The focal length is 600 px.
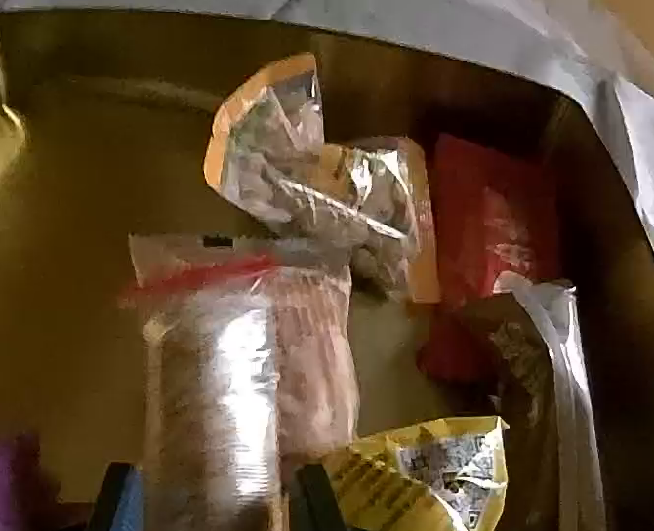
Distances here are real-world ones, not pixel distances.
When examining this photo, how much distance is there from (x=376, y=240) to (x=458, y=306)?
0.120 feet

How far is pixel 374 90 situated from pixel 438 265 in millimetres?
86

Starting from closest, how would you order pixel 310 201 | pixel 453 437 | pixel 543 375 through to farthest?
pixel 453 437 < pixel 543 375 < pixel 310 201

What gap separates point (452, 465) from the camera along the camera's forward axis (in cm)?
13.9

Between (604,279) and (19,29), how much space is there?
0.268m

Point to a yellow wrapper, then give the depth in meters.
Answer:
(425,498), 0.130 meters

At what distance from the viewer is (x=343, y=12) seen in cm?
36.7

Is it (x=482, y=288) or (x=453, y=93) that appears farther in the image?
(x=453, y=93)

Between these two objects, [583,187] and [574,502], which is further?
[583,187]

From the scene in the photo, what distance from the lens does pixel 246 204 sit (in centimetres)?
19.1

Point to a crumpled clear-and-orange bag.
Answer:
(307, 166)

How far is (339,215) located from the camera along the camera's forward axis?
0.669 feet

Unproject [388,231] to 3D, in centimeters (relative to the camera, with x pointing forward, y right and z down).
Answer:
(21.1, 2.2, -1.2)

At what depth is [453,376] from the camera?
19.9 centimetres

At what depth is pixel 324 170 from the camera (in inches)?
8.25

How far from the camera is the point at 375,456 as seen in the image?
141 mm

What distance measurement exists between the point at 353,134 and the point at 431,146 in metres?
0.037

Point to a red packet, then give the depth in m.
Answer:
(498, 234), 0.228 m

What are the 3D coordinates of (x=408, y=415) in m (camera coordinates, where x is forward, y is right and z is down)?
(0.192, 0.028, 0.048)

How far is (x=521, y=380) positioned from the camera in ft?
0.582
